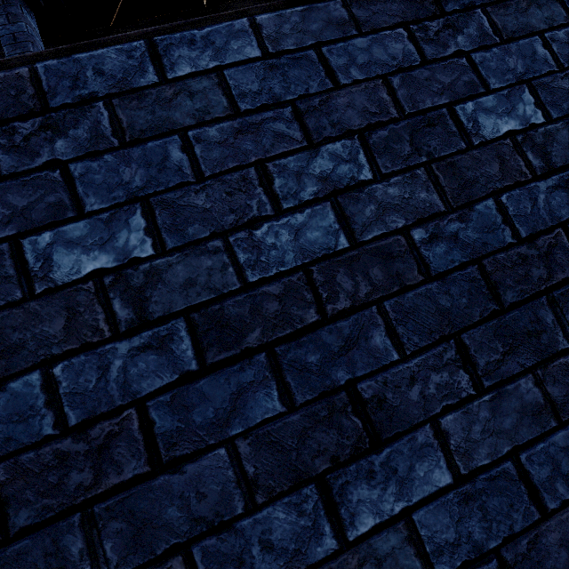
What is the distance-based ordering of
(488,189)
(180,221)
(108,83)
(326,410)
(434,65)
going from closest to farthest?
(326,410), (180,221), (108,83), (488,189), (434,65)

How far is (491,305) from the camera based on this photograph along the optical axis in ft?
3.04

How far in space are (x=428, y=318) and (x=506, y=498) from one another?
548 millimetres

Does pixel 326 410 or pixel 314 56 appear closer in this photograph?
pixel 326 410

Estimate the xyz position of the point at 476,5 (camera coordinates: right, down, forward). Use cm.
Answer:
(78, -114, 116)

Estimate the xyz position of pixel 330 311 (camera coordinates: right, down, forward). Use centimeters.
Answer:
(14, 8, 87)

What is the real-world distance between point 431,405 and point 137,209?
3.49 feet

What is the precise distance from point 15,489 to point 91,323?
0.43m

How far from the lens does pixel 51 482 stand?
2.35 feet

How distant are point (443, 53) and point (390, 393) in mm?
1273

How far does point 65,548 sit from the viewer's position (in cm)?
69

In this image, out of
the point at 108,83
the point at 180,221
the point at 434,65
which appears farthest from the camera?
the point at 434,65

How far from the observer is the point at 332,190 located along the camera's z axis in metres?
0.94

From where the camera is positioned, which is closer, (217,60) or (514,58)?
(217,60)

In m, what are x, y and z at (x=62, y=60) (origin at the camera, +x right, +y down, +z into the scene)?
(-0.73, -0.73, 0.93)

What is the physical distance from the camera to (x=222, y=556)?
72cm

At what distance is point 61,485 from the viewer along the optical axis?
0.72m

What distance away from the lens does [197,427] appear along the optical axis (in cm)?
77

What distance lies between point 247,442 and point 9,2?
6.04 metres

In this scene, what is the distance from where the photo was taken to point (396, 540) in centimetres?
77

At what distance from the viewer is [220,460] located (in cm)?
76

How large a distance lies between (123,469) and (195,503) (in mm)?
206

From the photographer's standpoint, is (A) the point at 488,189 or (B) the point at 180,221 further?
(A) the point at 488,189
